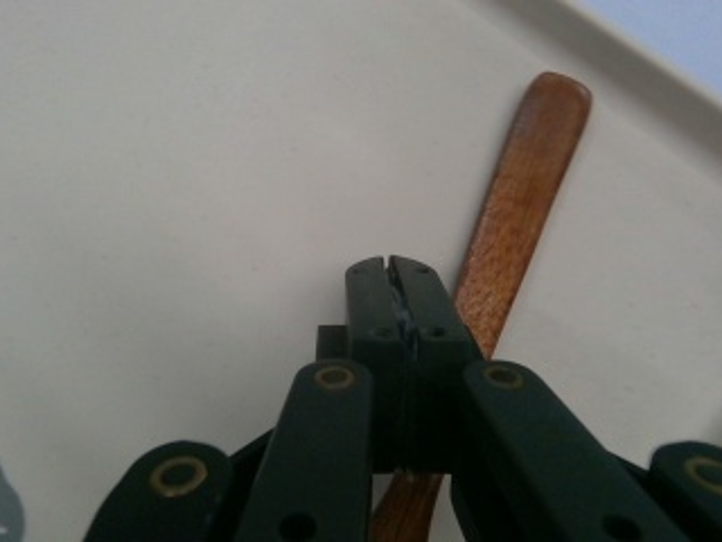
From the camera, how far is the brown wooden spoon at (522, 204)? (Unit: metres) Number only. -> 0.117
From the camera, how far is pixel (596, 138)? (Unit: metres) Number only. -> 0.124
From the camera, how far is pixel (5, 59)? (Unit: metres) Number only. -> 0.135
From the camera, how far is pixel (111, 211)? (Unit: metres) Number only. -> 0.123
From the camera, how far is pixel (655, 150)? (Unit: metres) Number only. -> 0.123
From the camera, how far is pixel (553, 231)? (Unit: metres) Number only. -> 0.119
